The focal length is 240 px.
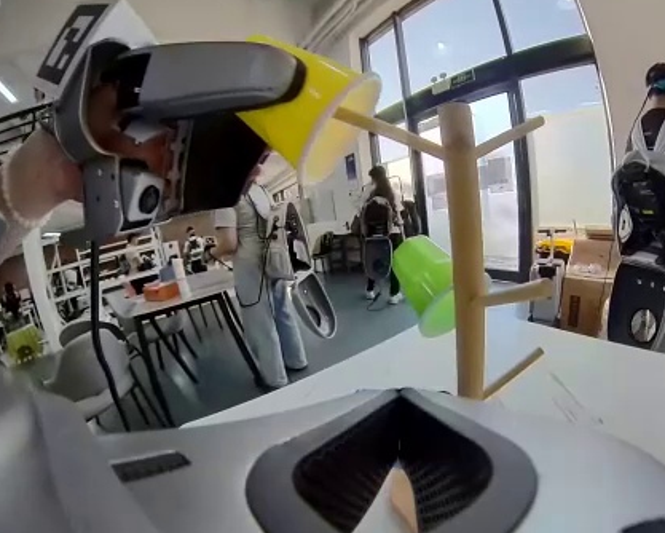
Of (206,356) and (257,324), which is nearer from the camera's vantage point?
(257,324)

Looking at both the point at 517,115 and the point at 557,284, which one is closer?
the point at 557,284

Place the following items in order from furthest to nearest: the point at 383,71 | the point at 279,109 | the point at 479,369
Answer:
the point at 383,71, the point at 479,369, the point at 279,109

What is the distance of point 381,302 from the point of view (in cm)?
284.9

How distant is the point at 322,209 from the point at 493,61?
4.03 meters

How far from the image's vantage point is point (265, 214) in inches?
51.25

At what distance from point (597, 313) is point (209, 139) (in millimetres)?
2074

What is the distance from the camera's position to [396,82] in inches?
123.44

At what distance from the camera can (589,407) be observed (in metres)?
0.18

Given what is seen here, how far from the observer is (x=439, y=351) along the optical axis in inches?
16.95

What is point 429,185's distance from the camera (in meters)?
3.13

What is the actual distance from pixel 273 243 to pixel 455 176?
1244 mm

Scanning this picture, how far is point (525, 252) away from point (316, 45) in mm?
5296

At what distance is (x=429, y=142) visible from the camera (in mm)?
123

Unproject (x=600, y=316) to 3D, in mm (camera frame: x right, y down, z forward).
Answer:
(1773, 373, 970)

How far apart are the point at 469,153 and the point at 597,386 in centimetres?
40.6

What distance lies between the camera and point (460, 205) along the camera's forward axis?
0.13 m

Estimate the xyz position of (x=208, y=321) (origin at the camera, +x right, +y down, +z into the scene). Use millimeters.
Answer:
(-1694, 725, 3224)

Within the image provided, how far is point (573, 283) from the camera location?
1132 millimetres

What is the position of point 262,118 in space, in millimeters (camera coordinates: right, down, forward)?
(-41, -78, 121)

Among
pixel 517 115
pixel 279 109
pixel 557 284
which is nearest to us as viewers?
pixel 279 109

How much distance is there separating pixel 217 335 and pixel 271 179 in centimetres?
438.0

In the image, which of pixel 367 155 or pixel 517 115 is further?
pixel 367 155
